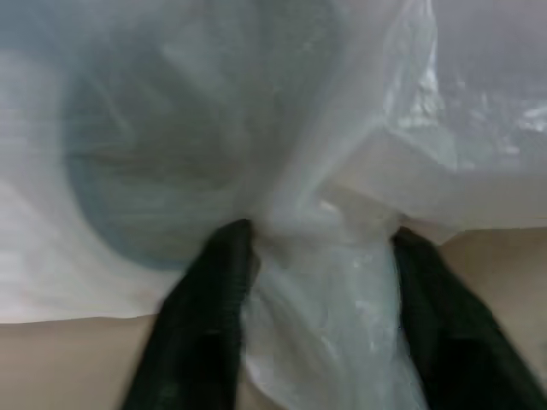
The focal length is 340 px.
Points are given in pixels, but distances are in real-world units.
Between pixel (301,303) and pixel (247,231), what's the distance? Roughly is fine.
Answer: approximately 2 cm
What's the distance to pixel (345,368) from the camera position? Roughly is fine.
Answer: approximately 7 cm
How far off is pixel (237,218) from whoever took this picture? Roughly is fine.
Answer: approximately 10 cm
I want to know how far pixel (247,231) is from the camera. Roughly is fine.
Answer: approximately 9 cm
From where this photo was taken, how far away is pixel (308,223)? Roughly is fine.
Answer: approximately 8 cm
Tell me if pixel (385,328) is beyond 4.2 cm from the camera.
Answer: yes
